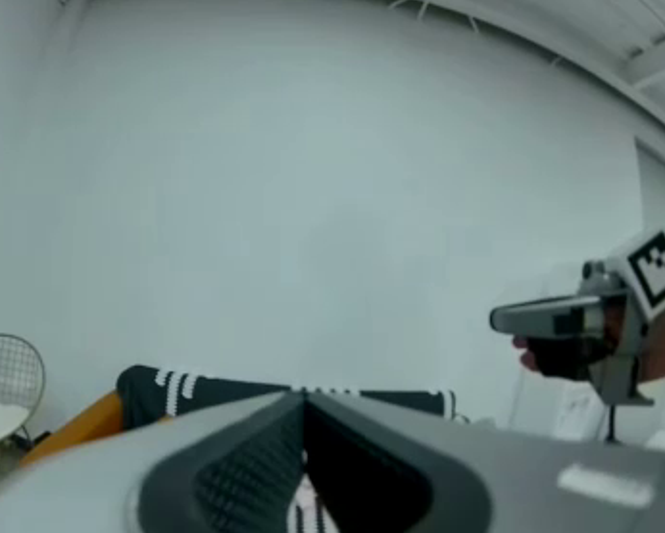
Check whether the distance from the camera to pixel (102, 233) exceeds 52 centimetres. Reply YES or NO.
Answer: YES.
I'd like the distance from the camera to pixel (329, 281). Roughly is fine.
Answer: Approximately 120 centimetres.
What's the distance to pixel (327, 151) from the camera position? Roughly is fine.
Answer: Approximately 118 centimetres.
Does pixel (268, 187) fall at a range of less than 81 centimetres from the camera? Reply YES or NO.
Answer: NO.
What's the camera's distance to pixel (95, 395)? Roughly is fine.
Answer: Approximately 103 centimetres.
